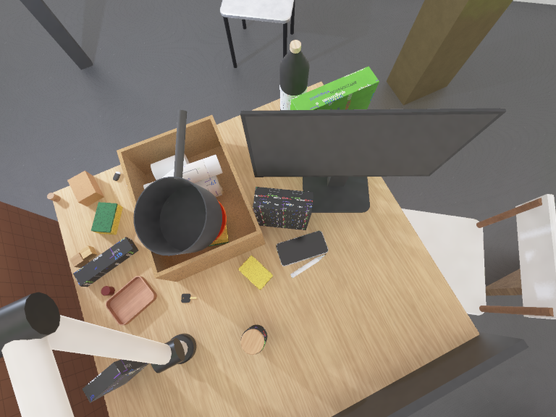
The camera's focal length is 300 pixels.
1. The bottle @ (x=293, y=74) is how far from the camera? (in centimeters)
86 cm
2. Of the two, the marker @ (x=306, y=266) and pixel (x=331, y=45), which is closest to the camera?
the marker @ (x=306, y=266)
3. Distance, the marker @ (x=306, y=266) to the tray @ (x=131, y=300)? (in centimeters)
55 cm
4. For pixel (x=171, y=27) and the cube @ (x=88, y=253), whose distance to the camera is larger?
pixel (x=171, y=27)
